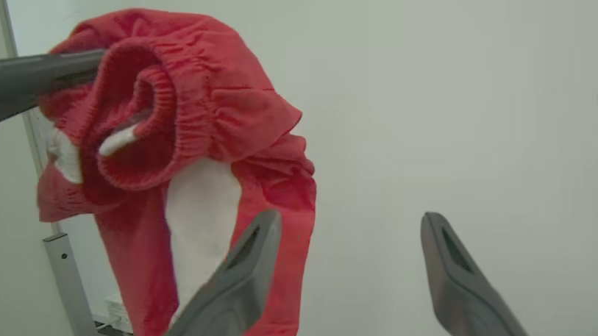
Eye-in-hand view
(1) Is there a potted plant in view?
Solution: No, there isn't one
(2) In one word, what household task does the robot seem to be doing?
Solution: Laundry
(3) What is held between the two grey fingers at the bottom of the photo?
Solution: Nothing, they are open
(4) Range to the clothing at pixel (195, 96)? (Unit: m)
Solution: 0.167 m
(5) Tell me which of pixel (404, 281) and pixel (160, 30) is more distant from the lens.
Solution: Pixel (404, 281)
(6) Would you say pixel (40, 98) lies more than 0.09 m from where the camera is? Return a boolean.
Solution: True
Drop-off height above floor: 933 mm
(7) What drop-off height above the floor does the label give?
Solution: 933 mm
